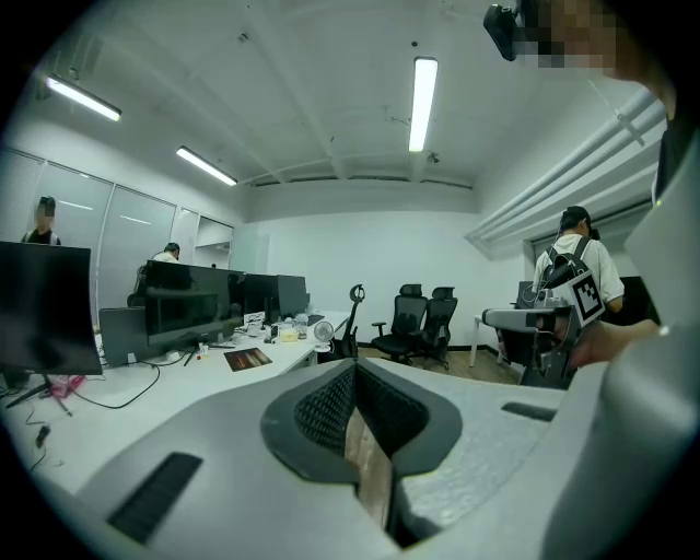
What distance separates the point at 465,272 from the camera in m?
2.59

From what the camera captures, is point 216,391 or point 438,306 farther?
point 438,306

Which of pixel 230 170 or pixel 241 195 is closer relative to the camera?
pixel 230 170

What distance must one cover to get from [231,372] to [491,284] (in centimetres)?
361.3

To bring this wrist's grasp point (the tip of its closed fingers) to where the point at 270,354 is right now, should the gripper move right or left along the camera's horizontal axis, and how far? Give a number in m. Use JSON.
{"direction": "left", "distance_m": 0.458}

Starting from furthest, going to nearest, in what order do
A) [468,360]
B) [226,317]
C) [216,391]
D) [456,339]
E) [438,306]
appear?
[456,339] → [468,360] → [438,306] → [226,317] → [216,391]

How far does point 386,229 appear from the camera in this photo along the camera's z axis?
2931 millimetres

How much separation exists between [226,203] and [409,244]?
3.95 m

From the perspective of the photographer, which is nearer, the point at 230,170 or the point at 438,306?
the point at 438,306

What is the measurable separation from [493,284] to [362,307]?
7.954 feet

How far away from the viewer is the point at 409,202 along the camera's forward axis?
2907 millimetres

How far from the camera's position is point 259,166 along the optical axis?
9.732 feet

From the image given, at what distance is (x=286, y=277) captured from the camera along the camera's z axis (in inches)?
60.11

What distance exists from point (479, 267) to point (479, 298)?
551 mm

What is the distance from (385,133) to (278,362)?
3.20 meters

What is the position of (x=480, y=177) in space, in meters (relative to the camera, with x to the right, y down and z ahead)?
(2.491, -1.955, 2.413)

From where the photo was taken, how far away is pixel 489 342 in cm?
242.1

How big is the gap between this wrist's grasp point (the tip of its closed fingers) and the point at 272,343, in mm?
1082

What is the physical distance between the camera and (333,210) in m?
3.18

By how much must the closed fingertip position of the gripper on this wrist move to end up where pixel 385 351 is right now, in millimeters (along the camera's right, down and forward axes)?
(384, 795, 1692)

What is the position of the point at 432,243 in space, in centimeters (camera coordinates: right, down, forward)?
(144.6, -63.3, 275.0)

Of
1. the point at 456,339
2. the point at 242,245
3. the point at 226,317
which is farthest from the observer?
the point at 242,245

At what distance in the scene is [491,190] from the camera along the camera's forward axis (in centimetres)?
216.9

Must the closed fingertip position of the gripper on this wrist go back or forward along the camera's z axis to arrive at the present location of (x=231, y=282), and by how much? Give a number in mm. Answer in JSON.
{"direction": "forward", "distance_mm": 770}

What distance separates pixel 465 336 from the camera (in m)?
2.52

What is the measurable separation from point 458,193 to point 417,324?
2729mm

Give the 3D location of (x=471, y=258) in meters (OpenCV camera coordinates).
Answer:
(2.162, -0.360, 2.581)
